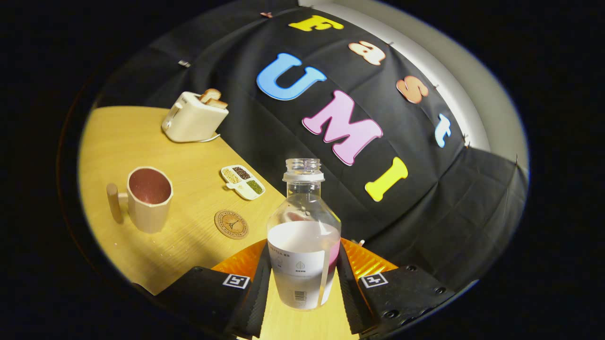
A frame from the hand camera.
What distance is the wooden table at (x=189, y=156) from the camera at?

Around 396 millimeters.

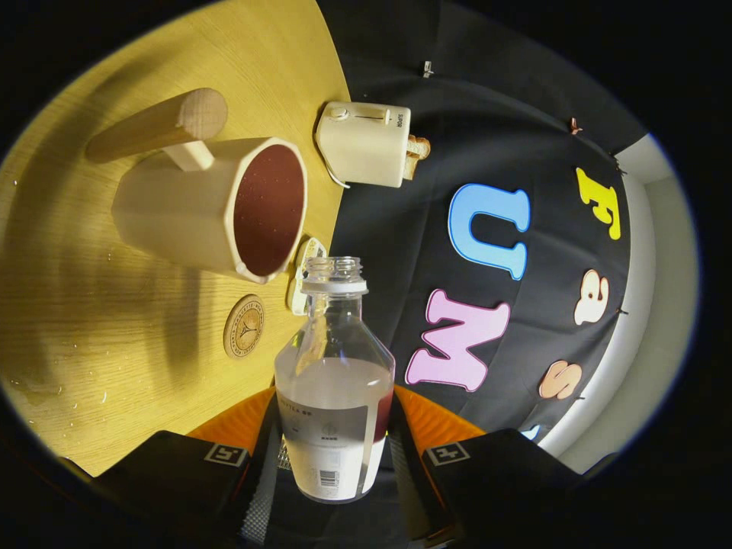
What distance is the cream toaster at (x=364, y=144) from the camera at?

Around 365 millimeters.

